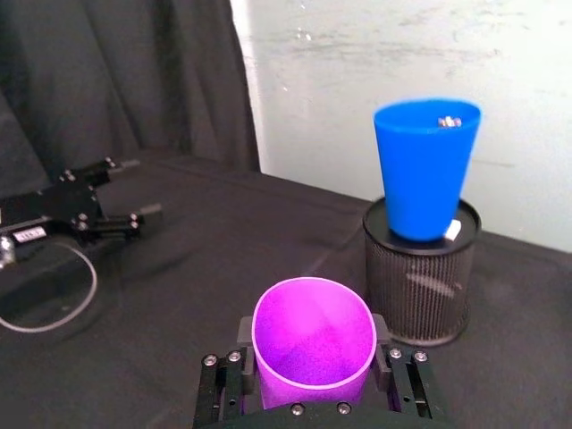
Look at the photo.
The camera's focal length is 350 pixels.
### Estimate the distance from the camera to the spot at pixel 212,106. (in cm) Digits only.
88.3

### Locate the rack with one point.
Not in the image.

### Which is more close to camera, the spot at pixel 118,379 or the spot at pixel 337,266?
spot at pixel 118,379

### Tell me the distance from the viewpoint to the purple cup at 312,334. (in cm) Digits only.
17.2

